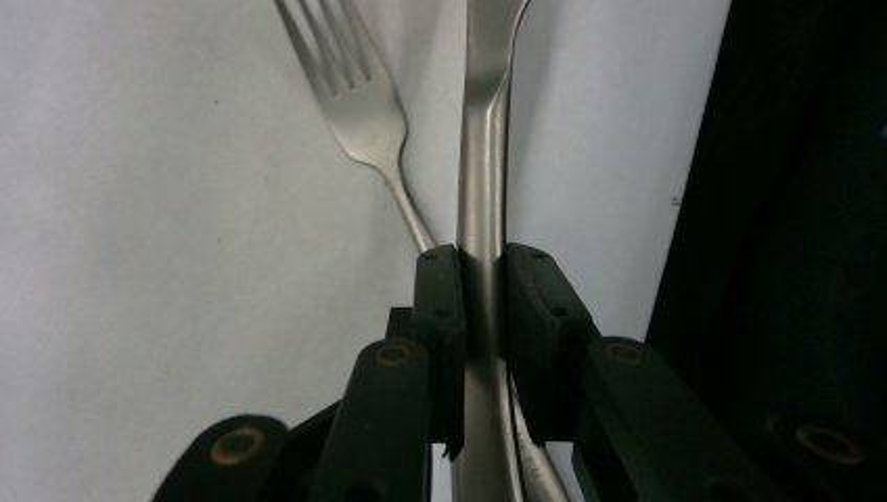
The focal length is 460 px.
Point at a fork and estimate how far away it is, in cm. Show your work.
Position in the image: (356, 93)
Opposite edges: (332, 133), (399, 102)
Apparent size = sqrt((399 - 332)^2 + (133 - 102)^2) = 74 px
Actual size ≈ 2.4 cm
Distance = focal length * actual size / apparent size = 460 * 2.4 / 74 = 14.9 cm
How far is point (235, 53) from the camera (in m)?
0.146
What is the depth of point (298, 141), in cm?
14.7
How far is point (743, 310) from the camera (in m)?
0.184
